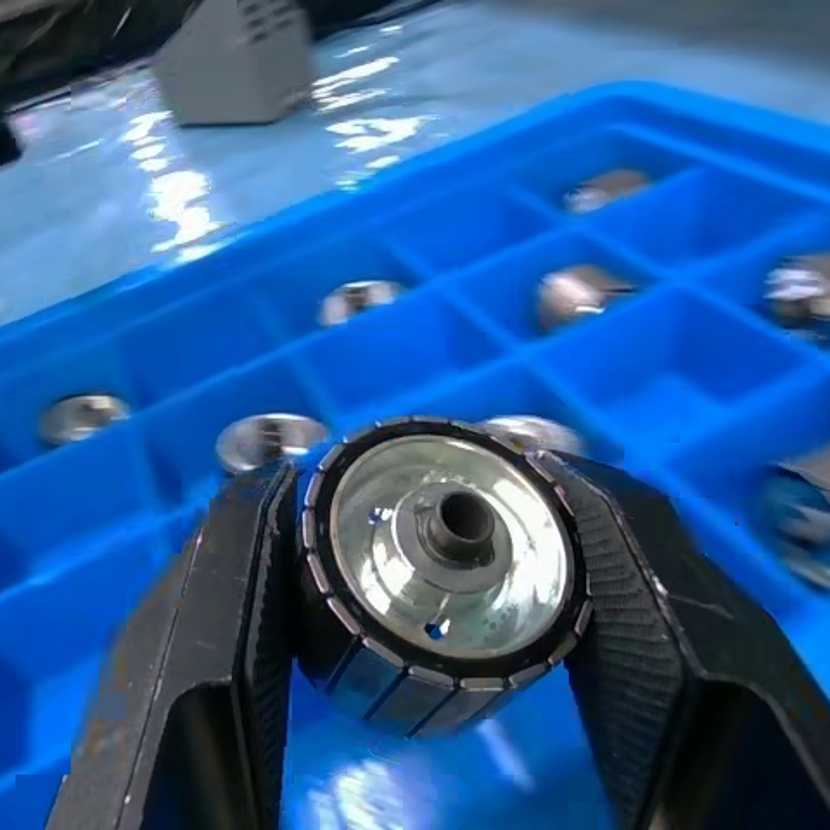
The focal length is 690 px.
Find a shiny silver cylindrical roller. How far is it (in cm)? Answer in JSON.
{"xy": [576, 293], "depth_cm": 20.7}
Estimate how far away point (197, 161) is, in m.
0.499
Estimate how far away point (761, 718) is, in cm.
5.8
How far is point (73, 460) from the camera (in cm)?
19.9
